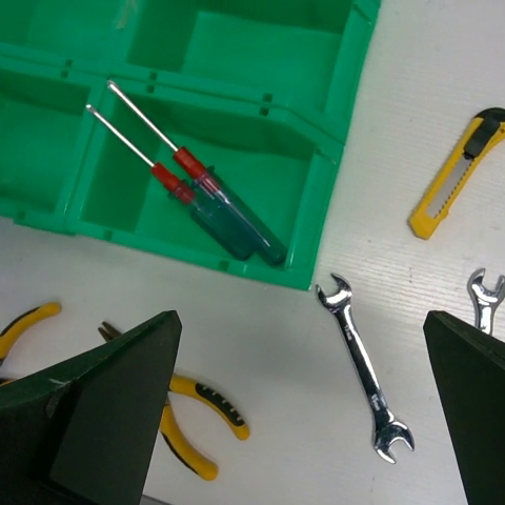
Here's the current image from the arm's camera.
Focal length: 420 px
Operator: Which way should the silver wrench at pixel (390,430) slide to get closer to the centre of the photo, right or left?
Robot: Left
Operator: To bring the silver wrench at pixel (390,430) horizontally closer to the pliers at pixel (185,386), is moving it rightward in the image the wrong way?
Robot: Yes
